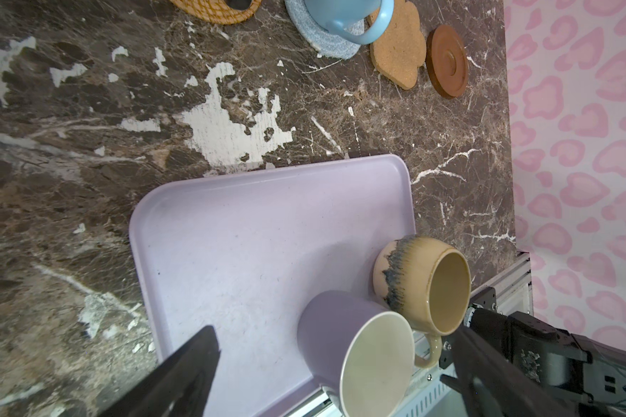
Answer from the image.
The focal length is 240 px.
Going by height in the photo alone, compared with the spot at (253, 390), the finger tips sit higher.
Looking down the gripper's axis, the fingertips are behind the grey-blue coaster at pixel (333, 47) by 26.0 cm.
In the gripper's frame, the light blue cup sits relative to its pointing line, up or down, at 14.1 cm up.
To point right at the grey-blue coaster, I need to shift 0.5 cm to the right and 11.5 cm up.
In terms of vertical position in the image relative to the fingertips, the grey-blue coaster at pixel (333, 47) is further up.
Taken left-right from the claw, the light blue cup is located 0.9 cm to the right.
